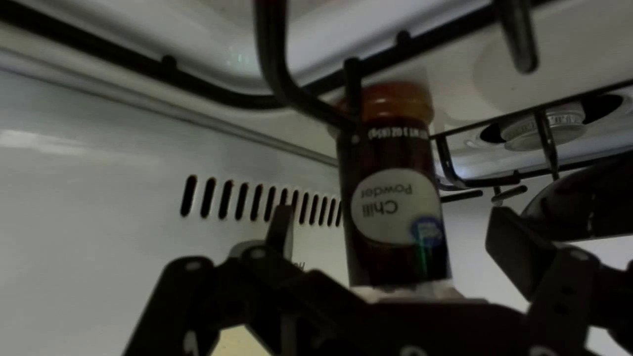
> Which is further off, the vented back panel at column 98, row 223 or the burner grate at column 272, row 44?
The vented back panel
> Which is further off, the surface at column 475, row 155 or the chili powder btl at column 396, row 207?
The surface at column 475, row 155
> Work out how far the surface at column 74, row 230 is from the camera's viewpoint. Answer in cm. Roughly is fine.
About 13 centimeters
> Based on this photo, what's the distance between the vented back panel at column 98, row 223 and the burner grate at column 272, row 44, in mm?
About 104 millimeters
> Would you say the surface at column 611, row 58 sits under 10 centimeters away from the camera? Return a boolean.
False
